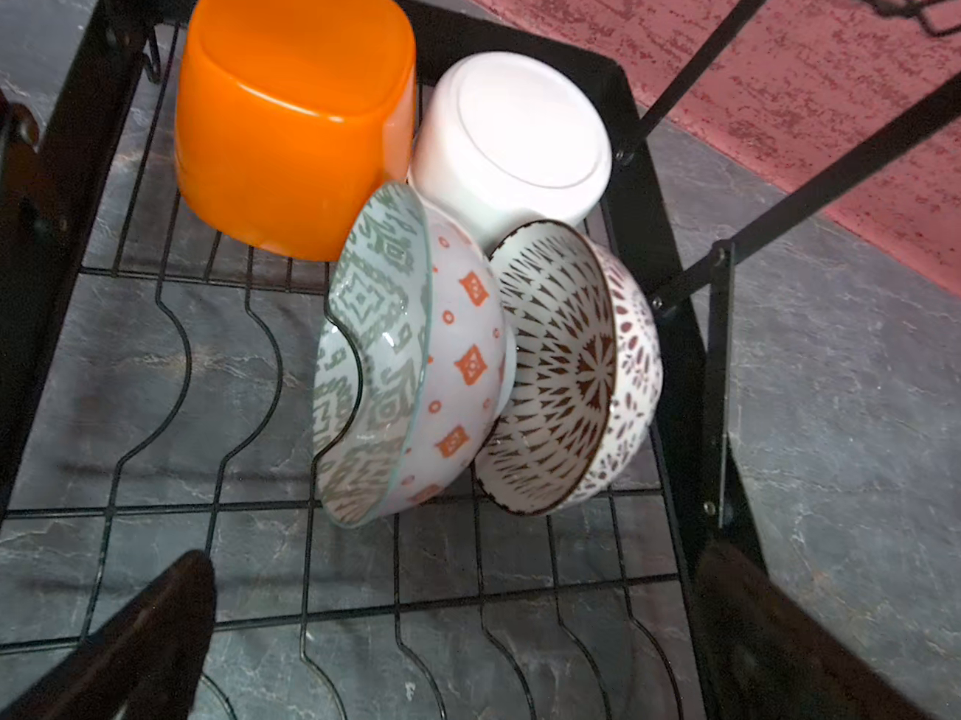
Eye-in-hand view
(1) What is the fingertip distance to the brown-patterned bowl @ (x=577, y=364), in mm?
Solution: 162 mm
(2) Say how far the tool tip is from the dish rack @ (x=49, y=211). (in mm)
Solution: 178 mm
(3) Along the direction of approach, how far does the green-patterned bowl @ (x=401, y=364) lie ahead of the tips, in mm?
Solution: 138 mm
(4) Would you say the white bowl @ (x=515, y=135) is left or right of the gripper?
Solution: right
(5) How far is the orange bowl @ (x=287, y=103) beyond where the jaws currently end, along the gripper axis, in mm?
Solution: 132 mm
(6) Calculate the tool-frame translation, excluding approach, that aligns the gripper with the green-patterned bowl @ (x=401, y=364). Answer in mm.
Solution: left by 21 mm, down by 47 mm
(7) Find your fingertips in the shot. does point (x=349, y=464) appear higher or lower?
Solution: higher
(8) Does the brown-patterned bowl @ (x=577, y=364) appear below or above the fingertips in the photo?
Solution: above
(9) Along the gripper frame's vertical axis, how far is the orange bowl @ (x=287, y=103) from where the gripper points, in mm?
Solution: up by 64 mm
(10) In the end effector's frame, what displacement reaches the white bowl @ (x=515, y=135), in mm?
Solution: right by 36 mm, up by 42 mm, forward by 194 mm
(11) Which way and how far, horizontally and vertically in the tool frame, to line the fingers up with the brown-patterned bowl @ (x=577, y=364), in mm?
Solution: right by 64 mm, down by 50 mm
